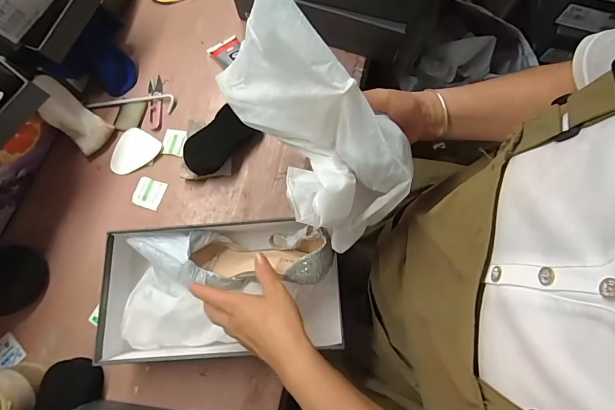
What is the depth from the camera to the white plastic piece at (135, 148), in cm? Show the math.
Edges: (148, 133), (117, 175)
True size across the line of sight: about 8.5 cm
Size in pixels = sqrt((148 - 117)^2 + (175 - 133)^2) = 52 px
Focal length: about 370 px
Distance from the camera = focal length * true size / size in pixels = 370 * 8.5 / 52 = 60.5 cm
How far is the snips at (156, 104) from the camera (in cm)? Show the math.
Edges: (157, 76), (157, 131)
True size across the line of sight: about 9.5 cm
Size in pixels = 131 - 76 = 55 px
Distance from the camera = focal length * true size / size in pixels = 370 * 9.5 / 55 = 63.9 cm
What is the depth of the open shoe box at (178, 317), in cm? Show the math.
Edges: (99, 300), (339, 284)
True size across the line of sight: about 31.2 cm
Size in pixels = sqrt((339 - 99)^2 + (300 - 284)^2) = 241 px
Distance from the camera = focal length * true size / size in pixels = 370 * 31.2 / 241 = 47.9 cm
